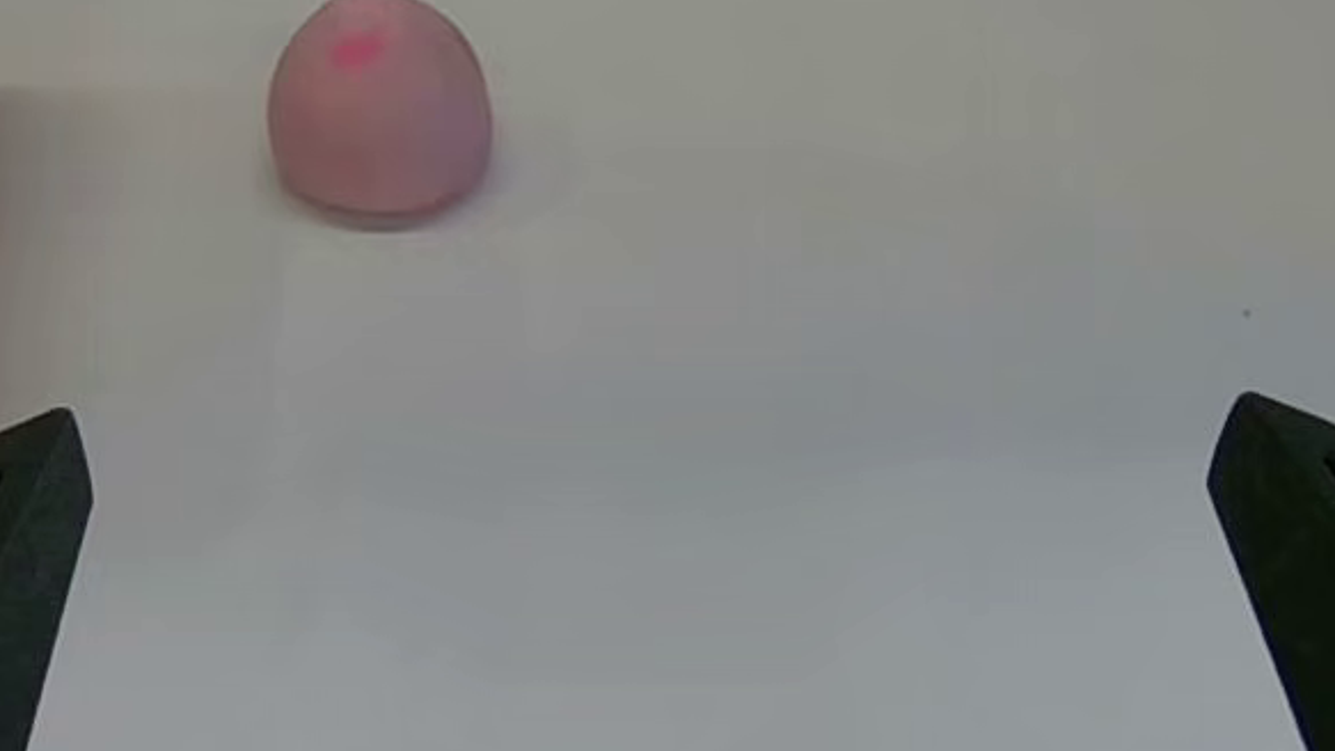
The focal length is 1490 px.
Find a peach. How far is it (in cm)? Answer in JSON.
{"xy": [381, 108], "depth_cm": 38.3}
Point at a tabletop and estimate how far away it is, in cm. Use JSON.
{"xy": [646, 662], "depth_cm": 30.9}
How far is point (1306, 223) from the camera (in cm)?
40.0
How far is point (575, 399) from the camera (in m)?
0.361
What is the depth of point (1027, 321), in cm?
37.7
